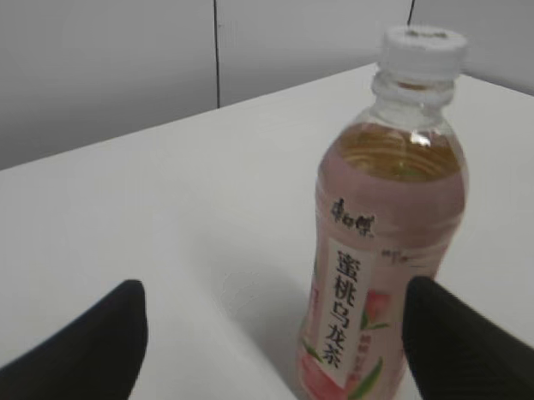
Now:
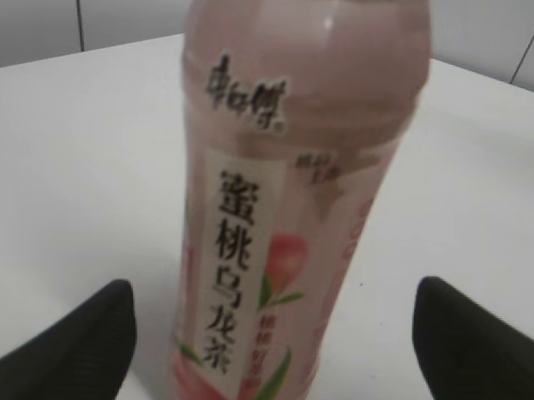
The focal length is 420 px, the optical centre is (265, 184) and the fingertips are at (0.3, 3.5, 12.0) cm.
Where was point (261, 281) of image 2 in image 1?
[361, 314]
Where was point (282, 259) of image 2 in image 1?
[374, 302]
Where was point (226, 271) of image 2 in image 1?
[339, 305]
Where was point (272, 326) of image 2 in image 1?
[368, 342]
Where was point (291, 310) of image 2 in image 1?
[381, 334]
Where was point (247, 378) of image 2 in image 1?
[351, 373]
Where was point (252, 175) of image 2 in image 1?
[356, 256]
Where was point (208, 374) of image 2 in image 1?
[325, 368]
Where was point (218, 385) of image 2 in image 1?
[331, 376]
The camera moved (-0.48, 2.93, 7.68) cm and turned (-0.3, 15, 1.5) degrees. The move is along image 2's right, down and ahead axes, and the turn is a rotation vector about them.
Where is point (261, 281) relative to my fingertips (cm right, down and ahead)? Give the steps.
In image 1: (361, 314)
Lens distortion: small
With the camera's turn undone = (361, 314) rotated by (0.3, -15, -1.5) degrees = (253, 307)
Parallax in y = 307 - 281 = 26 px
Pixels from centre = 307 - 184 = 123 px
Depth = (focal length * move down - pixels from centre * move ahead) / parallax = (420 * 2.93 - 123 * 7.68) / 26 = (1230.6 - 944.64) / 26 = 285.96 / 26 = 11.0 cm
Right of the camera = (x - centre x) * depth / focal length = (261 - 265) * 11.0 / 420 = -0.1 cm
Down from the camera = (y - centre y) * depth / focal length = (281 - 184) * 11.0 / 420 = 2.5 cm
Offset = (right, down, depth) - fingertips = (-0.1, 2.5, 11.0) - (0.3, 3.5, 12.0) = (-0.4, -1.0, -1.0) cm
Between the fingers? maybe
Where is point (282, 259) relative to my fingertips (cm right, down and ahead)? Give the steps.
In image 1: (374, 302)
Lens distortion: small
With the camera's turn undone = (374, 302) rotated by (0.3, -15, -1.5) degrees = (265, 294)
Parallax in y = 294 - 259 = 35 px
Pixels from centre = 294 - 184 = 110 px
Depth = (focal length * move down - pixels from centre * move ahead) / parallax = (420 * 2.93 - 110 * 7.68) / 35 = (1230.6 - 844.8) / 35 = 385.8 / 35 = 11.0 cm
Right of the camera = (x - centre x) * depth / focal length = (282 - 265) * 11.0 / 420 = 0.4 cm
Down from the camera = (y - centre y) * depth / focal length = (259 - 184) * 11.0 / 420 = 2.0 cm
Offset = (right, down, depth) - fingertips = (0.4, 2.0, 11.0) - (0.3, 3.5, 12.0) = (0.1, -1.5, -1.0) cm
Between the fingers? no
